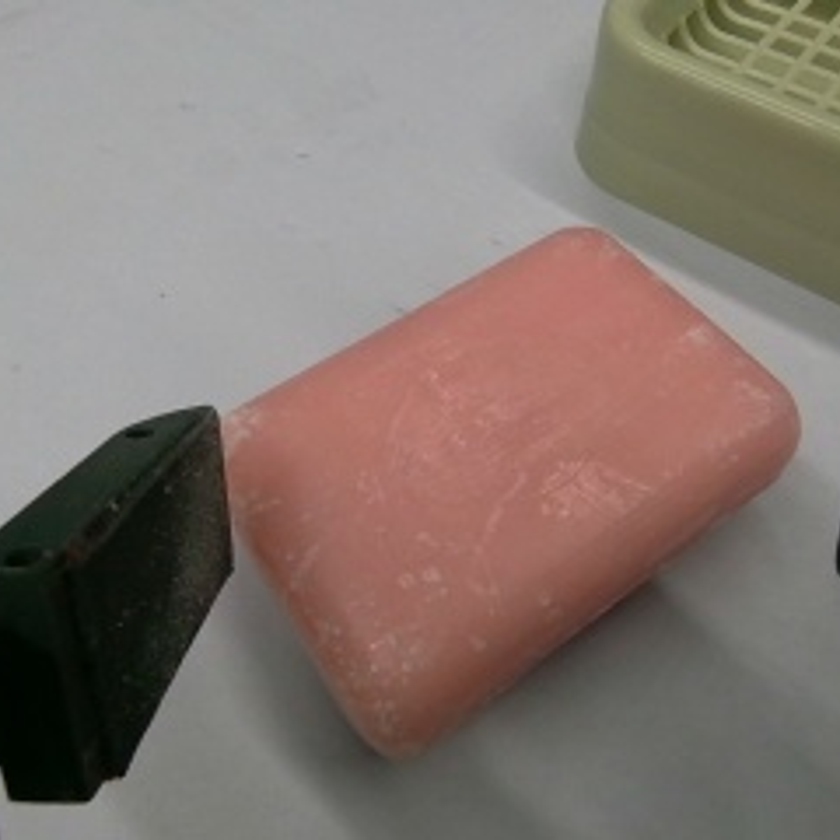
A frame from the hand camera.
the pink soap bar at x=481, y=470 measured width (cm)	5.1
real length of the pink soap bar at x=481, y=470 (cm)	7.3
viewer distance to the pink soap bar at x=481, y=470 (cm)	10.3
